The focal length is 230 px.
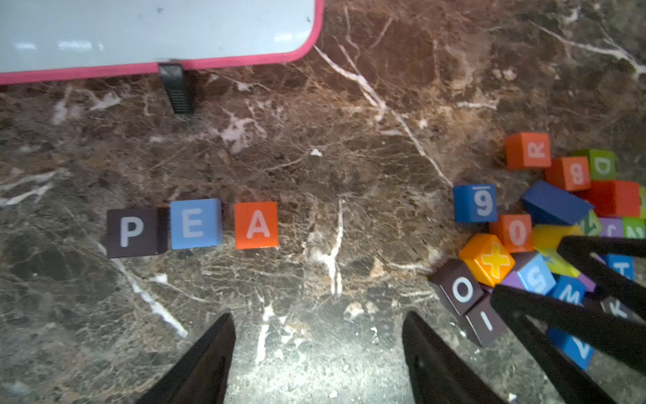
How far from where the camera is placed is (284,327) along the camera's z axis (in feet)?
0.563

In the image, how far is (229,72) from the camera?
178 mm

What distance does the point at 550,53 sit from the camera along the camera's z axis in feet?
0.764

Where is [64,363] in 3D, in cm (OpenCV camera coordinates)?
(-16.5, 10.3, 14.7)

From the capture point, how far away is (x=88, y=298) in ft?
0.500

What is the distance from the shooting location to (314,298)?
0.177 metres

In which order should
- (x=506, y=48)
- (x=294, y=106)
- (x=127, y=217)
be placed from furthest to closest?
(x=506, y=48) > (x=294, y=106) > (x=127, y=217)

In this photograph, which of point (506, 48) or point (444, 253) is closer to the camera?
point (444, 253)

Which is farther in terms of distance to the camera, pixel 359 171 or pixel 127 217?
pixel 359 171

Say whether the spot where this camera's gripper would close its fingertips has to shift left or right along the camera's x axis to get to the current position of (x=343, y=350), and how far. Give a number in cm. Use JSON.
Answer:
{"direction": "right", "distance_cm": 2.1}

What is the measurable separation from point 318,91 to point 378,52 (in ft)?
0.218

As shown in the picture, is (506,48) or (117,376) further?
(506,48)

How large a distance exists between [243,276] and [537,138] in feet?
0.908

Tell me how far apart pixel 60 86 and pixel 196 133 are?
95 millimetres

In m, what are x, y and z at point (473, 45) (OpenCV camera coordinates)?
(0.151, -0.136, 0.218)

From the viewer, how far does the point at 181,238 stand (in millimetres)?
151

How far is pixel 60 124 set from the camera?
157 mm

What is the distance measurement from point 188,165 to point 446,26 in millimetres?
258

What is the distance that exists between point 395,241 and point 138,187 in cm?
20.0

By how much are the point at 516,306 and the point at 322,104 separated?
17.9 cm

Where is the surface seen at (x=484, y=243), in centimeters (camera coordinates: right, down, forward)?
(13.7, 3.6, 18.4)

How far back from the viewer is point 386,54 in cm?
20.2

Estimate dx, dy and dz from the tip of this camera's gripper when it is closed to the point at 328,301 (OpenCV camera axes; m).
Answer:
(0.009, 0.027, 0.083)

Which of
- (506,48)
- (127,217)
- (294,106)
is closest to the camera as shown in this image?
(127,217)

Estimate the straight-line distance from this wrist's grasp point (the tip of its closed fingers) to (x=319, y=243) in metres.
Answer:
0.087

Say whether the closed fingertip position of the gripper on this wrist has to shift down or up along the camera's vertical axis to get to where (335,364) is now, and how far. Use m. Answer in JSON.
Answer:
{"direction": "down", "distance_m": 0.072}

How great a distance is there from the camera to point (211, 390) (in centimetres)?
8.0
